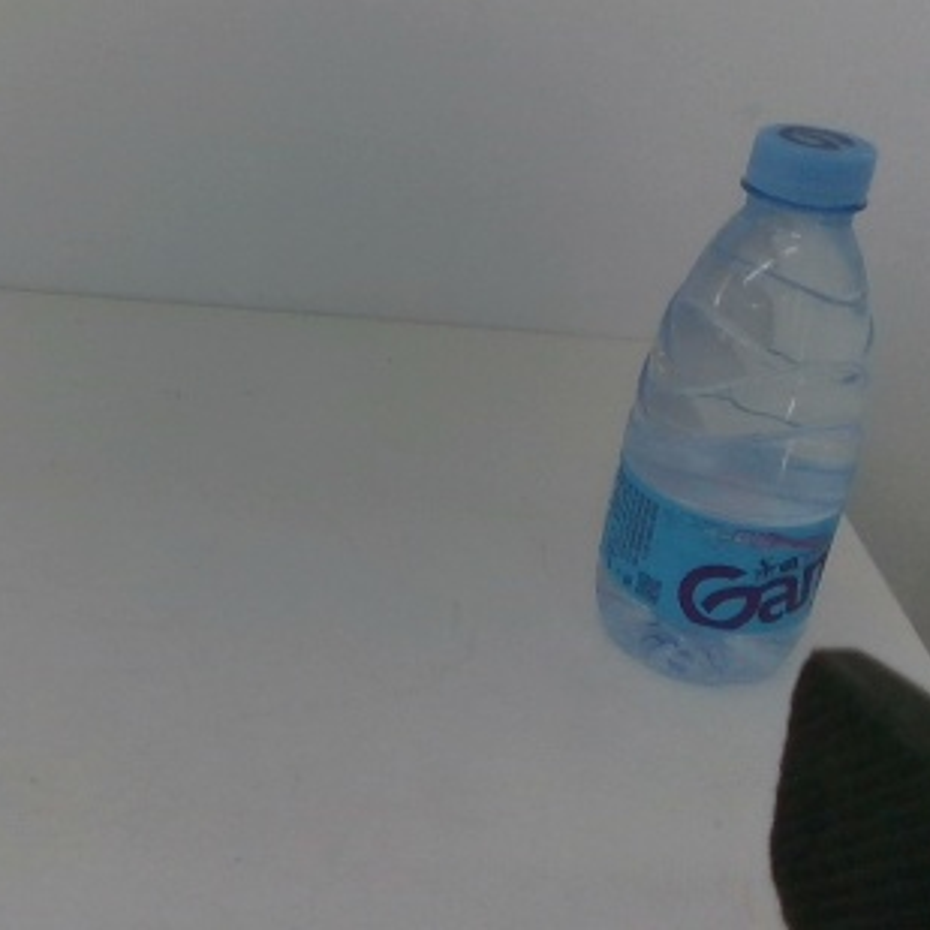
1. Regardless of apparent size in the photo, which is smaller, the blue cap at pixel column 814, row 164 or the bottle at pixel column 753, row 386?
blue cap
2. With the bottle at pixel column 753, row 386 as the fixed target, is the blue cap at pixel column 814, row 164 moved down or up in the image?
down
